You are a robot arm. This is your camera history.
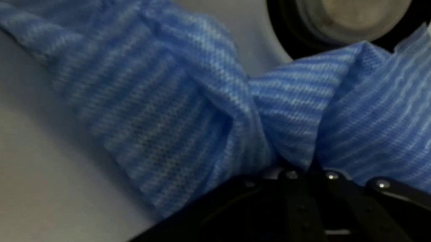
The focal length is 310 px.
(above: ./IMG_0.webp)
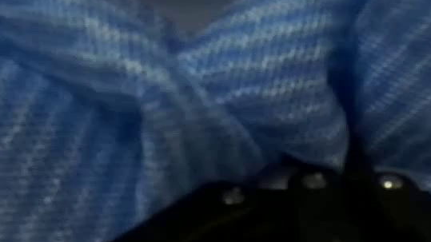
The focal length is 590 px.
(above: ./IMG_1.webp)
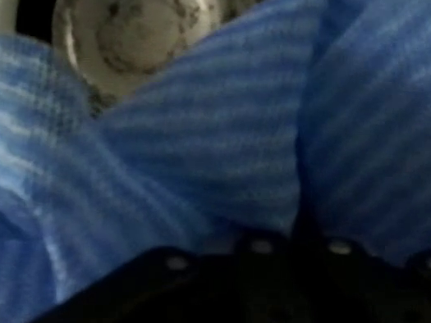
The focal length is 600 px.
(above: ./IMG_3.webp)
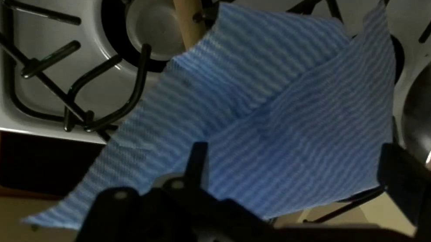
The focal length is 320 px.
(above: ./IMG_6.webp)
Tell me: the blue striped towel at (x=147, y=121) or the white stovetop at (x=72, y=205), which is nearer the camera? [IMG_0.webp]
the blue striped towel
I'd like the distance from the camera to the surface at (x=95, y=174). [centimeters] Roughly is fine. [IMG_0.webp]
approx. 18 cm
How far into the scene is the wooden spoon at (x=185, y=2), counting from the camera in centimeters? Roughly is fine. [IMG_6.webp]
approx. 26 cm
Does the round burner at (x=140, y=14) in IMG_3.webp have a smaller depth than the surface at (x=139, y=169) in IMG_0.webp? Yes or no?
no
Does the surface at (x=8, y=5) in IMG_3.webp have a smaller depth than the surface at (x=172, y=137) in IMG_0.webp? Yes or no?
no
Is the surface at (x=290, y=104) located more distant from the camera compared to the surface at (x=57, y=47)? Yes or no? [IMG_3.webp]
no
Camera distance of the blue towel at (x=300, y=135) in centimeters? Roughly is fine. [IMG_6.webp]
approx. 17 cm
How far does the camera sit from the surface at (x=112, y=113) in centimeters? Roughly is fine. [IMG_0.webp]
approx. 15 cm
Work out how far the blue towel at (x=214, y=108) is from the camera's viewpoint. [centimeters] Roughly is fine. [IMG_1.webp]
approx. 14 cm
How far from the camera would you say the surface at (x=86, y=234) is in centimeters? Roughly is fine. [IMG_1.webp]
approx. 15 cm
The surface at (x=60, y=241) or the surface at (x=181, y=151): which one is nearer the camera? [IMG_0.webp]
the surface at (x=181, y=151)
